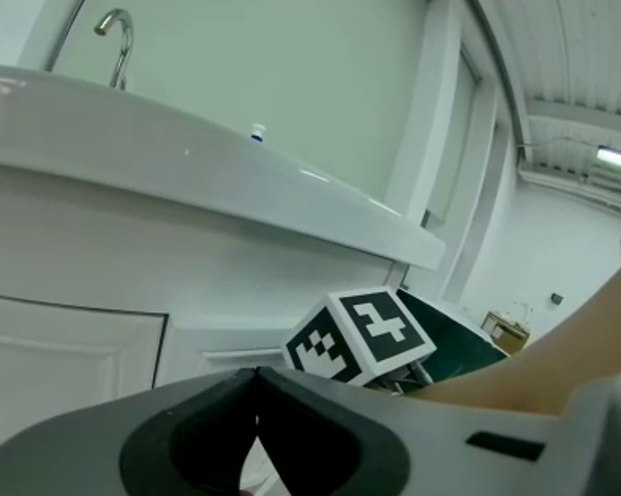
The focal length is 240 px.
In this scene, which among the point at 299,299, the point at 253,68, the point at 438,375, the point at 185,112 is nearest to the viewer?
the point at 185,112

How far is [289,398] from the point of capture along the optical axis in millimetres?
78

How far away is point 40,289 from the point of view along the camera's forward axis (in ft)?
0.304

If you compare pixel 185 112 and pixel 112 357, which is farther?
pixel 112 357

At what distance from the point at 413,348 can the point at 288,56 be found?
100.9 centimetres

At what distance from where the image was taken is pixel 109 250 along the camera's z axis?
12.0 cm

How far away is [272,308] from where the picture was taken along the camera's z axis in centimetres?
22.6

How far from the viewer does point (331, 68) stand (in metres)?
0.902

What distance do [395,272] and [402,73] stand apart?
54.96 inches

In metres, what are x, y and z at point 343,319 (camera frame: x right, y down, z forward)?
(0.022, 0.046, 0.153)

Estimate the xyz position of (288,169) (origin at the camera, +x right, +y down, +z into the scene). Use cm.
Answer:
(-1.3, -5.0, 14.9)

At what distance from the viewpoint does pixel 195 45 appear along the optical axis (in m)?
0.557

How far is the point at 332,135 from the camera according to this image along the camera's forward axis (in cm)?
101.0

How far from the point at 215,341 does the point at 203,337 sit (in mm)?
14

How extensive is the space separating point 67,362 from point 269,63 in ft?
3.219

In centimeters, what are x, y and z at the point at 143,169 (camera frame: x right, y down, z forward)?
(-8.0, -4.0, 9.5)

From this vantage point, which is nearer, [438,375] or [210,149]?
[210,149]

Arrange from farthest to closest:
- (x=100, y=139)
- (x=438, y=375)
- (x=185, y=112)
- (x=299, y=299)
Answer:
(x=438, y=375), (x=299, y=299), (x=185, y=112), (x=100, y=139)

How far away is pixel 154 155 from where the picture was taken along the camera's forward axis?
96mm

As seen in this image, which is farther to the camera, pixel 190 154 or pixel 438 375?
pixel 438 375

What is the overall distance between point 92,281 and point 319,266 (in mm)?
202

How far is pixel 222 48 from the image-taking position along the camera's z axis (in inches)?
24.12

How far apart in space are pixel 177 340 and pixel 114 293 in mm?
67
